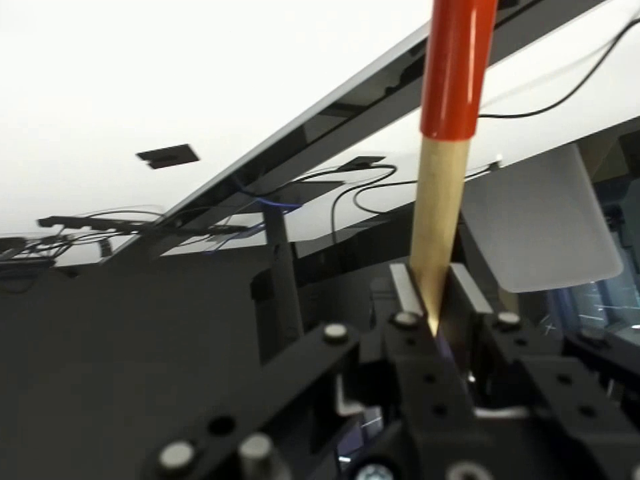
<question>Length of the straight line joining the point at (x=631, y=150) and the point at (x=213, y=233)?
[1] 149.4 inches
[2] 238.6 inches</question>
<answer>1</answer>
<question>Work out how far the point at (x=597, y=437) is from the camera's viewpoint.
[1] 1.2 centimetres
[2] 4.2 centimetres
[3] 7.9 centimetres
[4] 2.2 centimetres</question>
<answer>3</answer>
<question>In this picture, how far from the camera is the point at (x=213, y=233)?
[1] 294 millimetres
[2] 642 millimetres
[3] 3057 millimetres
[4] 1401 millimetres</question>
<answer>4</answer>
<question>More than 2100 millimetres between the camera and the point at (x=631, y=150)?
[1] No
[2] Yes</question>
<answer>2</answer>
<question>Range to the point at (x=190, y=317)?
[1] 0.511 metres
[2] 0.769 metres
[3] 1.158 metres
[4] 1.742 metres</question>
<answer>4</answer>
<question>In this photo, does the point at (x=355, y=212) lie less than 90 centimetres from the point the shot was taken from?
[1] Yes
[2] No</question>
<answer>2</answer>
